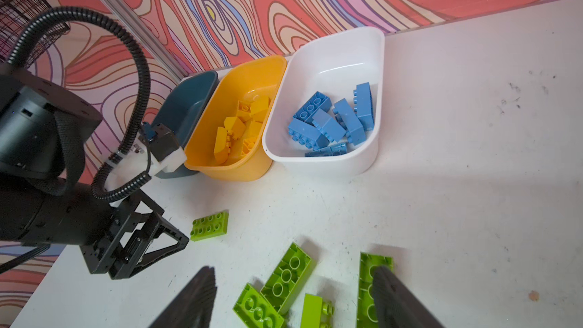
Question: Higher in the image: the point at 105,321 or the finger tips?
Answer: the finger tips

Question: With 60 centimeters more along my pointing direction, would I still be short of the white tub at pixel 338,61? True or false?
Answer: false

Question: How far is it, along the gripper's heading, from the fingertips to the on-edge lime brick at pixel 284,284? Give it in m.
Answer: approximately 0.10 meters

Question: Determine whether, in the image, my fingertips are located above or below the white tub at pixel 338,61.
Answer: below

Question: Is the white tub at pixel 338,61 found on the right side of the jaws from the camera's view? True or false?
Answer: true

